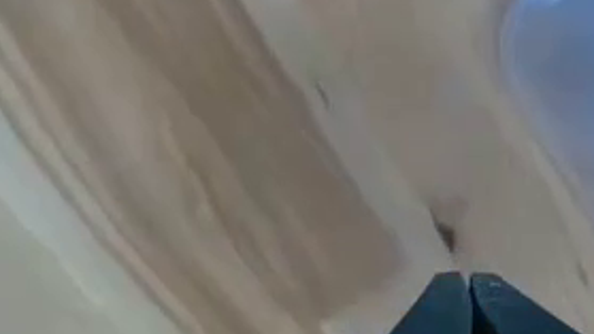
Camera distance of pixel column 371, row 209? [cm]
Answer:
19.8cm
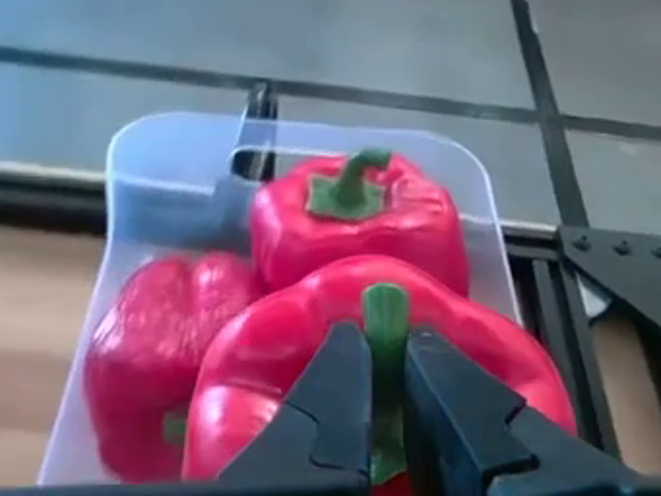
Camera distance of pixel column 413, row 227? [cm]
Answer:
19.9cm
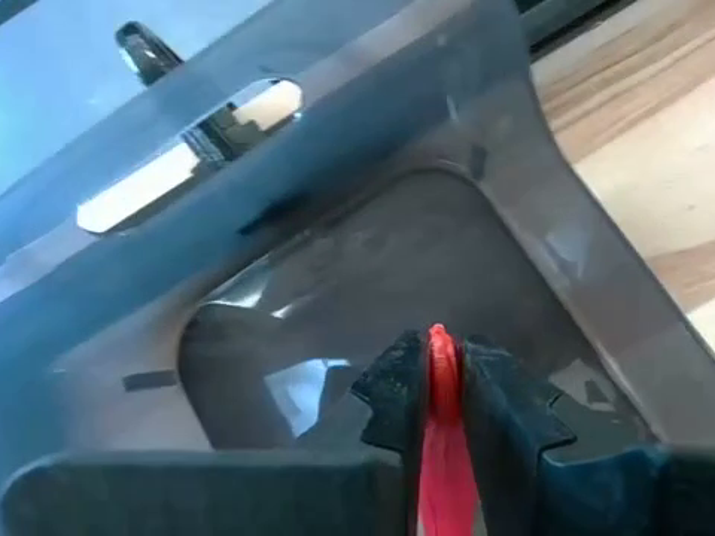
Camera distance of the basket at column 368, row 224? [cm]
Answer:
16.3cm
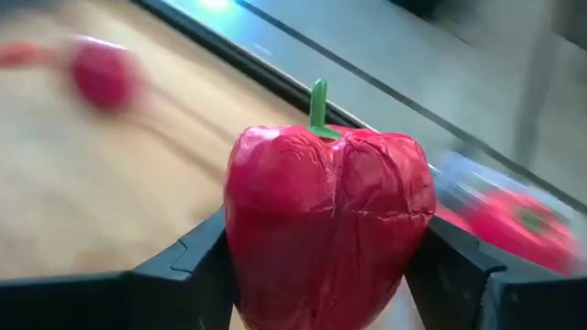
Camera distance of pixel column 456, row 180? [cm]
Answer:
28.9cm
